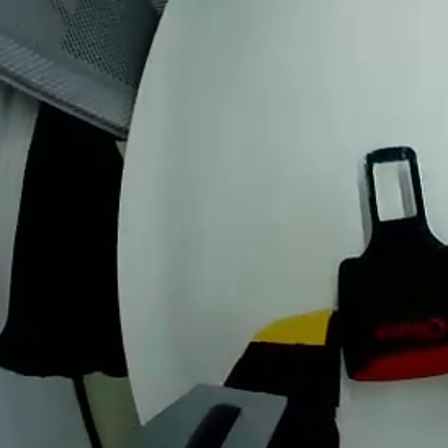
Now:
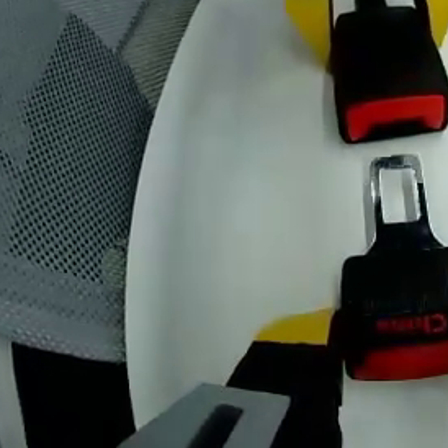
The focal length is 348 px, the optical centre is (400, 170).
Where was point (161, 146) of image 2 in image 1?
out of view
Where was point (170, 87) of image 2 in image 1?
out of view
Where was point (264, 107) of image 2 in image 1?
out of view
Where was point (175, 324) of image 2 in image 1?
[182, 74]
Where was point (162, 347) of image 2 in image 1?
[168, 92]
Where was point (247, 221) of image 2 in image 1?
[244, 7]
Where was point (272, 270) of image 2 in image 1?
[257, 25]
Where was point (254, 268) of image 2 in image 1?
[245, 27]
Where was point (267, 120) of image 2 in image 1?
out of view
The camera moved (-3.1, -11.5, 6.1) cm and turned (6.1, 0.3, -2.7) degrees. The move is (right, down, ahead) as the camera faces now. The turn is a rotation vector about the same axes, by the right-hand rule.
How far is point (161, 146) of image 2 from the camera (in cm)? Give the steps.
Same point in image 1: out of view, so can't triangulate
Estimated depth ≈ 16.3 cm
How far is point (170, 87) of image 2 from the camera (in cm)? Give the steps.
Same point in image 1: out of view, so can't triangulate
Estimated depth ≈ 18.4 cm
